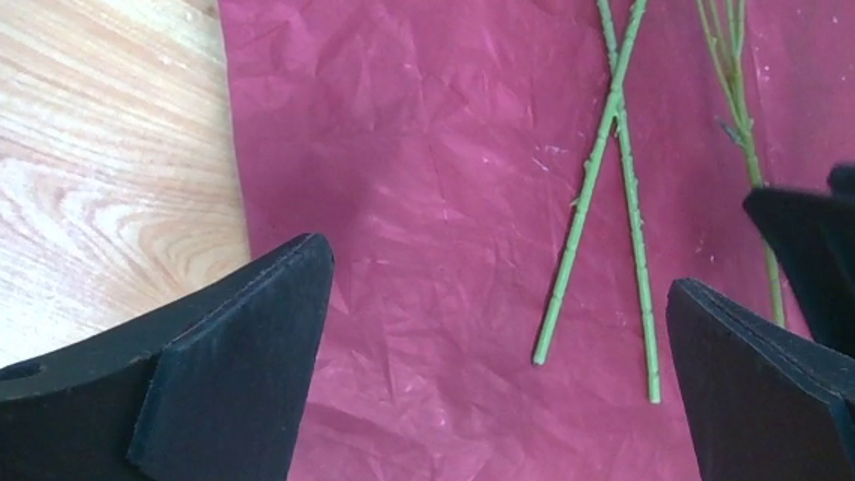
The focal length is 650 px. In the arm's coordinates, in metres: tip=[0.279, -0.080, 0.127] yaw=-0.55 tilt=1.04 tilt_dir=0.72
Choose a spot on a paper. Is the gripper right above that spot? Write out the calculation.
Paper: pixel (407, 11)
Spot straight below the gripper: (359, 278)
Gap right in the image: about 0.012 m
Gap up in the image: about 0.105 m
Image right, in the arm's axes = (cos(yaw), sin(yaw)) = (cos(-0.55), sin(-0.55)) = (0.853, -0.523)
Image up, in the arm's axes = (-sin(yaw), cos(yaw)) = (0.523, 0.853)
Move = gap right * image right + gap up * image up = 0.012 * (0.853, -0.523) + 0.105 * (0.523, 0.853) = (0.065, 0.083) m
Target = tip + move = (0.279, -0.080) + (0.065, 0.083) = (0.344, 0.003) m
Distance to move = sqrt(0.065^2 + 0.083^2) = 0.105 m
Lined up (within 0.02 m)? 0.105 >= 0.02, so no
